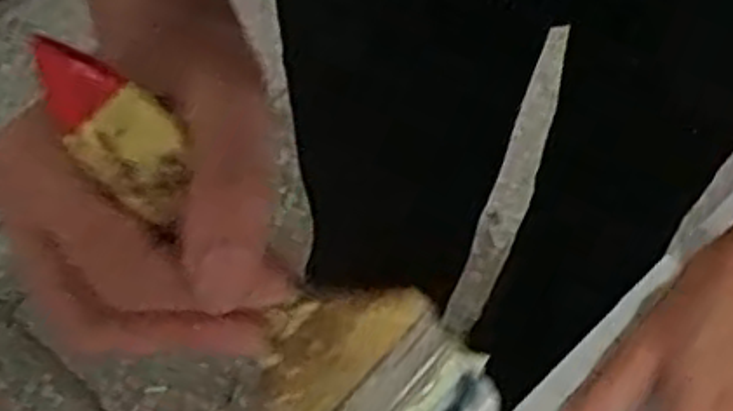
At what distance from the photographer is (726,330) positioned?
12.91 inches

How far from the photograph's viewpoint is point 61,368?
1.222 meters

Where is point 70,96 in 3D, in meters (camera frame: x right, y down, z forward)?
(-0.071, -0.026, 0.253)

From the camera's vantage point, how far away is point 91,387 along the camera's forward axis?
1.212m

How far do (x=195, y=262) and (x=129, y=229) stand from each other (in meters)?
0.019

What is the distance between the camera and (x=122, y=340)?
0.269m

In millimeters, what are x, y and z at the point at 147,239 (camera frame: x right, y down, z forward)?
(-55, 9, 261)

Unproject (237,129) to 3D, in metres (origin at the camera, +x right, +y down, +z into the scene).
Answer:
(-0.033, -0.019, 0.266)

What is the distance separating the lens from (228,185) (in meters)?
0.260

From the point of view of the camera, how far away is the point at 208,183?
25.9cm

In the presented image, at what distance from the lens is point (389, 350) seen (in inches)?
12.46

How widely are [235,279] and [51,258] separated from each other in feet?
0.155

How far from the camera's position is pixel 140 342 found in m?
0.271

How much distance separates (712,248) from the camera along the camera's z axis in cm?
34.9
